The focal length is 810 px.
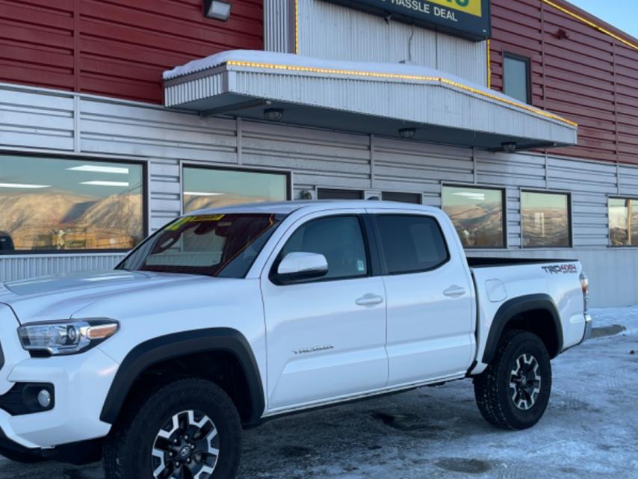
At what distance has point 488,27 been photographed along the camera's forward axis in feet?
50.4

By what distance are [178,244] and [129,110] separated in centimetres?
501

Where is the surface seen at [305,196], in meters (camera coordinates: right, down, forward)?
(-0.21, -0.68, 12.70)

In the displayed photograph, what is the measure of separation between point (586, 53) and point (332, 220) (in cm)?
1549

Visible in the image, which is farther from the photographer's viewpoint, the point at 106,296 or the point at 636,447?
the point at 636,447

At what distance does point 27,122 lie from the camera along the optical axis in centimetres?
950

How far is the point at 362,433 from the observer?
6.83m

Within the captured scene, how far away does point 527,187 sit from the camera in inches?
688

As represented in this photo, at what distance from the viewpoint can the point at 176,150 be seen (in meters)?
11.0

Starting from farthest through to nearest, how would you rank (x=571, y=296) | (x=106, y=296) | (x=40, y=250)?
(x=40, y=250) > (x=571, y=296) > (x=106, y=296)

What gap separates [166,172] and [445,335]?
19.0ft

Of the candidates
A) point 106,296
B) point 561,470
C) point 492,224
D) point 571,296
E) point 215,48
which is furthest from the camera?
point 492,224

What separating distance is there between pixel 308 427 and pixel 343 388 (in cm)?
172

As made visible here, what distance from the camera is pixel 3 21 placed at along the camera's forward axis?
929cm

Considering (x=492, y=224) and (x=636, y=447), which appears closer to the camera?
(x=636, y=447)

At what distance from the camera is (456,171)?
15.6m

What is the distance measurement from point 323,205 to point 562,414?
3.44 metres

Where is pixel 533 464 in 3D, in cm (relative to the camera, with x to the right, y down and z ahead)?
(153, 160, 594)

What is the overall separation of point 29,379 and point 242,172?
26.0 ft

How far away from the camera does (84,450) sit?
4.46 meters

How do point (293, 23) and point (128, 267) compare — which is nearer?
point (128, 267)

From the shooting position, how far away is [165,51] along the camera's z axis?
10890mm

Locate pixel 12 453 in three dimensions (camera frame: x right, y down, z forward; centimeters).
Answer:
(-197, 137, 511)
